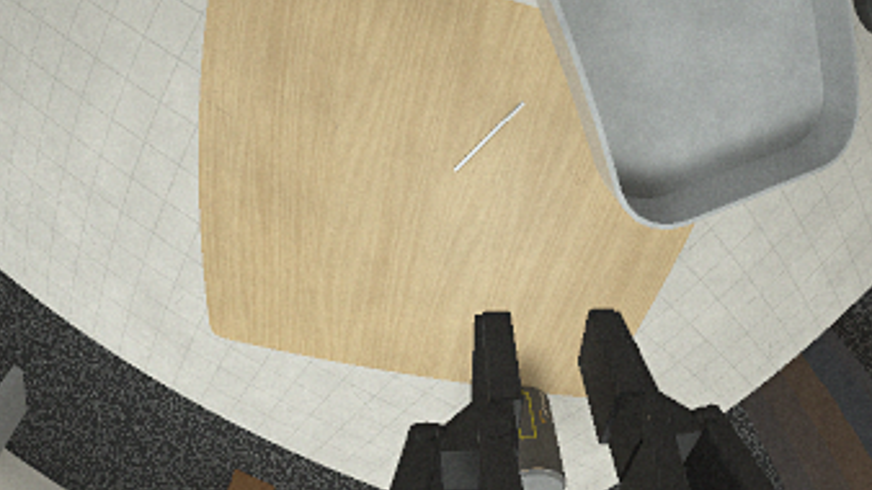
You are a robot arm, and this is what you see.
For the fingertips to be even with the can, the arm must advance 13 cm.
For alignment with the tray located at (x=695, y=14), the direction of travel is right.
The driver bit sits 21 cm from the gripper's fingertips.
